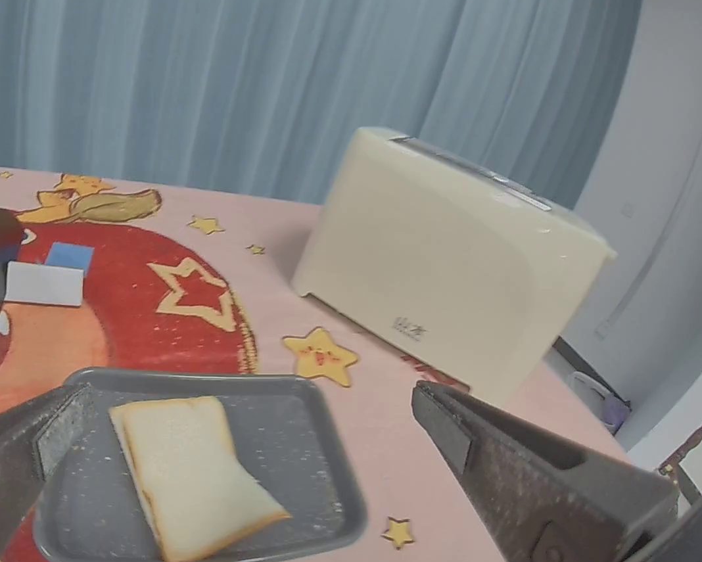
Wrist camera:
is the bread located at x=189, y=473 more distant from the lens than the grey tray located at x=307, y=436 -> no
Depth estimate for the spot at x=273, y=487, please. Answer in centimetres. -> 16.7
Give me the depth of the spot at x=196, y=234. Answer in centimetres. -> 33.4
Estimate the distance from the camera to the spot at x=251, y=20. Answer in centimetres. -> 69.6
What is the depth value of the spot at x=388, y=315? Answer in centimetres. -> 29.7
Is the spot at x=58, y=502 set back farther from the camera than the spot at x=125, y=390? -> no
